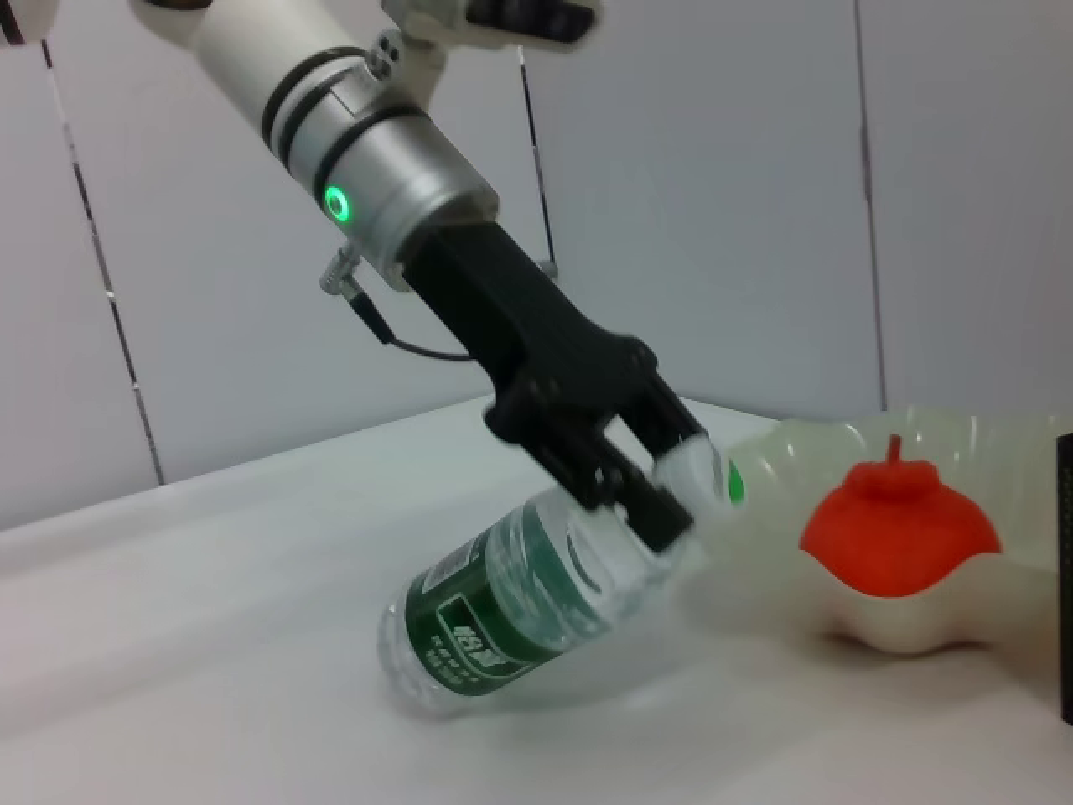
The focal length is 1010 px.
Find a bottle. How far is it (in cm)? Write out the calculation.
Position in the image: (560, 571)
Endpoints: (483, 533), (563, 653)
Size in the image = sqrt((563 - 483)^2 + (653 - 533)^2) = 144 px
Physical size: about 5.8 cm
Depth = focal length * physical size / size in the image = 1010 * 5.8 / 144 = 40.7 cm
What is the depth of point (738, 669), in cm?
44.9
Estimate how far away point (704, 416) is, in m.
0.834
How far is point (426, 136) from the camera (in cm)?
40.0
